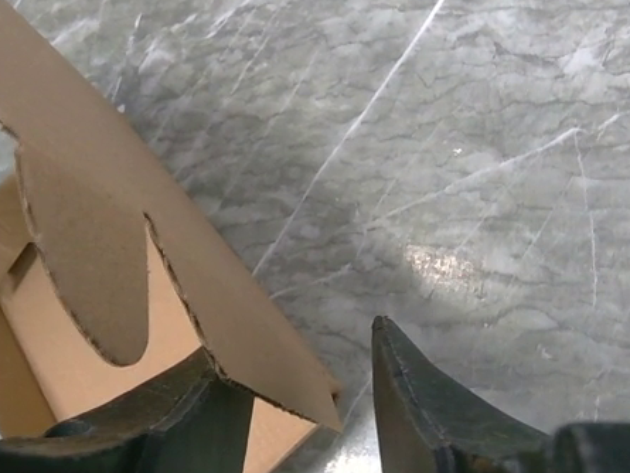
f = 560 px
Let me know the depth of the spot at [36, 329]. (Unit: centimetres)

Roughly 31.8 centimetres.

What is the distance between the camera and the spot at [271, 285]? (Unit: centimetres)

The depth is 25.8 centimetres.

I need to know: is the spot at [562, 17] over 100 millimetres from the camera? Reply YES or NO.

YES

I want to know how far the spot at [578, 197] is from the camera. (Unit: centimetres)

Depth: 20.8 centimetres.

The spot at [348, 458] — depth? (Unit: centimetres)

22.4 centimetres or so.

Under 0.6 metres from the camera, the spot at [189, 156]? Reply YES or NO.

YES

